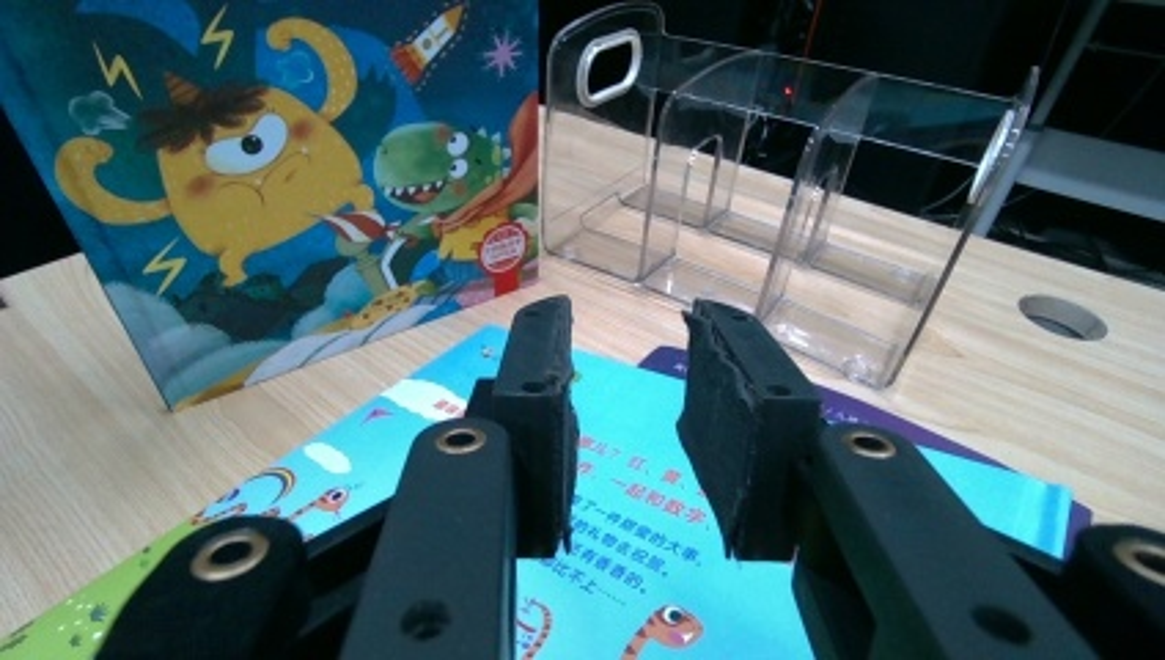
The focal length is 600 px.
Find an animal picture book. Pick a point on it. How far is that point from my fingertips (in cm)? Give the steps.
Where the fingertips would meet: at (628, 364), depth ≈ 11.2 cm
Animal picture book: at (281, 144), depth ≈ 27.1 cm
Ahead = object depth - fingertip depth = 27.1 - 11.2 = 15.9 cm
Right of the fingertips ≈ -14.5 cm
Down from the fingertips ≈ -9.1 cm
Distance = √(ahead² + right² + down²) = √(15.9² + (-14.5)² + (-9.1)²) = 23.4 cm
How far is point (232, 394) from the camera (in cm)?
30.9
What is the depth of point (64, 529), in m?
0.245
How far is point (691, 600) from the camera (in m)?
0.169
